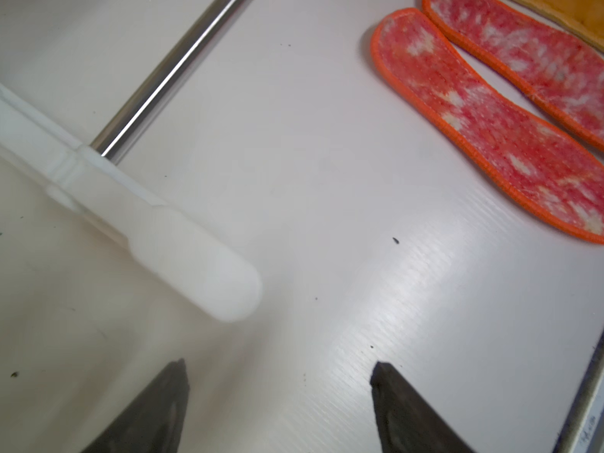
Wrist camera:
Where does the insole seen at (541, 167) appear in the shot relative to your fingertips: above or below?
above
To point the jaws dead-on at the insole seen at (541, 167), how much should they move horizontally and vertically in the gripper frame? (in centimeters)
20.2 centimeters to the right / 3.9 centimeters up
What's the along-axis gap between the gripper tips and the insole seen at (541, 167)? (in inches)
about 5.3 inches
